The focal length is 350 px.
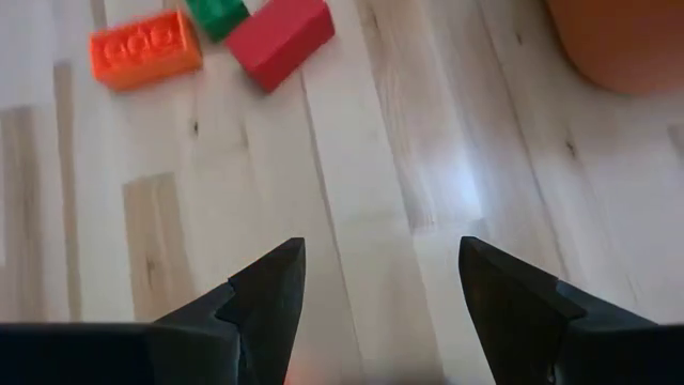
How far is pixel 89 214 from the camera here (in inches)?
8.87

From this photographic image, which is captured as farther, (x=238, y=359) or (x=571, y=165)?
(x=571, y=165)

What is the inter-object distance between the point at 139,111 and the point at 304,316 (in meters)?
0.176

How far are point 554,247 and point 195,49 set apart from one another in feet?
0.821

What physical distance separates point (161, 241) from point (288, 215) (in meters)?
0.083

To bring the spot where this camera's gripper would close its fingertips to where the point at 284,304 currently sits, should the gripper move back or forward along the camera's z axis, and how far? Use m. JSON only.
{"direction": "back", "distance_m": 0.025}

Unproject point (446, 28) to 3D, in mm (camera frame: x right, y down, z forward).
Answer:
(64, -107, 219)

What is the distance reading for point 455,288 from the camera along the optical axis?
194mm

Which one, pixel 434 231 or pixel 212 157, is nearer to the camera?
pixel 434 231

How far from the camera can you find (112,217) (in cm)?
22.3

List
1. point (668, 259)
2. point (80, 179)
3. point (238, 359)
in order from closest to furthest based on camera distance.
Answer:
point (238, 359)
point (668, 259)
point (80, 179)

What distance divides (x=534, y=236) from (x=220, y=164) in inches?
7.64

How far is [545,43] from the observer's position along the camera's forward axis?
21.0 centimetres

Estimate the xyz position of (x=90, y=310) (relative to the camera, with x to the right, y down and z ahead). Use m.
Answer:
(-0.161, 0.072, 0.215)

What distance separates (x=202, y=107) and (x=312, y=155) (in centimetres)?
8.3

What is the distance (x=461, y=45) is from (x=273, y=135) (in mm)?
132

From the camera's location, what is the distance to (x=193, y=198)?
0.720ft

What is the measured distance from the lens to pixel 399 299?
0.197 metres

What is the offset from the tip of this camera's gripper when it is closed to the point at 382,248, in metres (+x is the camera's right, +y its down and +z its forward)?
(0.011, 0.012, 0.093)

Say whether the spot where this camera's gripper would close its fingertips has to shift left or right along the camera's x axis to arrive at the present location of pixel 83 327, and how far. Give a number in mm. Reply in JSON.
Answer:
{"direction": "left", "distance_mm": 38}

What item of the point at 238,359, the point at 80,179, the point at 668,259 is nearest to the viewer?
the point at 238,359

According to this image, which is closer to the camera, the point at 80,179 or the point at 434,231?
the point at 434,231

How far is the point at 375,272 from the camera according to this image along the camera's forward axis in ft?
0.657

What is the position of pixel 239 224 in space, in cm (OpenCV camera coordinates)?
(-6.5, 1.7, 21.4)

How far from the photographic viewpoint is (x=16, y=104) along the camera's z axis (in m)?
0.245

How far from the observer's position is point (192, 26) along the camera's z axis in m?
0.231

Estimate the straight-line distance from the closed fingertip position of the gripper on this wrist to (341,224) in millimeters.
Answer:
99
